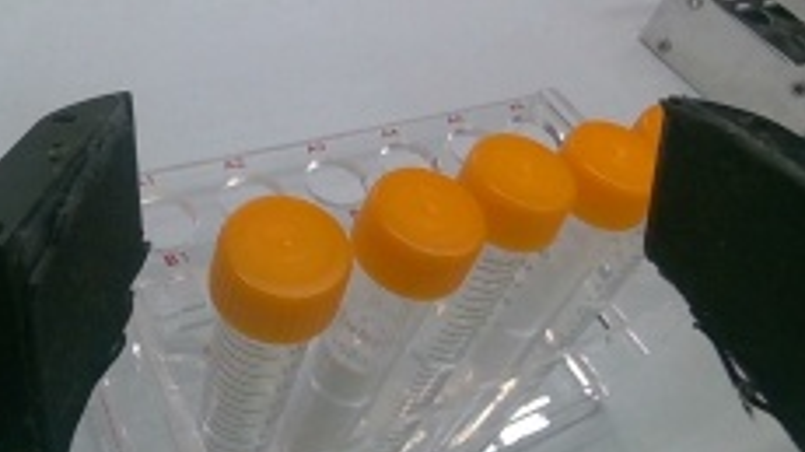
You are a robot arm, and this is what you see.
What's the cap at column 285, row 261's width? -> About 2.0 cm.
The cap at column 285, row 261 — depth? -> It's about 11.2 cm away.
